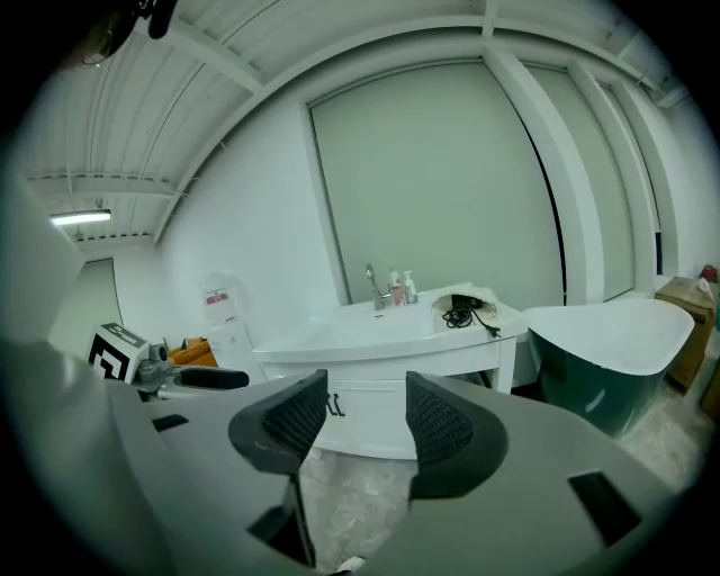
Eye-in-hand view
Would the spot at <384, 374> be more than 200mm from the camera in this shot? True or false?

true

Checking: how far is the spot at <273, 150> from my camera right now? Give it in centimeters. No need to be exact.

101cm

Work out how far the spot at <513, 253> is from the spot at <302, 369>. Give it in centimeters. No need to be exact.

127cm

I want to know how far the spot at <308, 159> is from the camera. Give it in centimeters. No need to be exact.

97cm

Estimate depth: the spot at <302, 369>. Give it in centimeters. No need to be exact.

62cm

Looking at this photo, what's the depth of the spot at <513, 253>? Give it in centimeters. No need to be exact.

80cm

